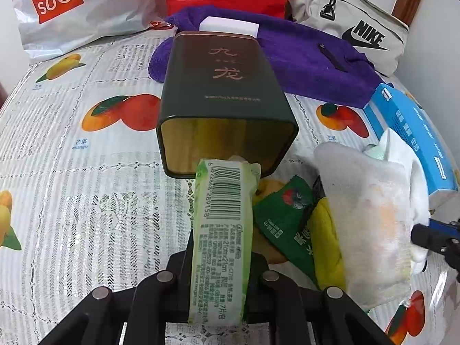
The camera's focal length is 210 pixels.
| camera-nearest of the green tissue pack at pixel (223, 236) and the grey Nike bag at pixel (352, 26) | The green tissue pack. |
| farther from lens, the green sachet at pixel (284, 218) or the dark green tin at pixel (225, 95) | The green sachet. |
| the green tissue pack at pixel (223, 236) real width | 0.9 inches. |
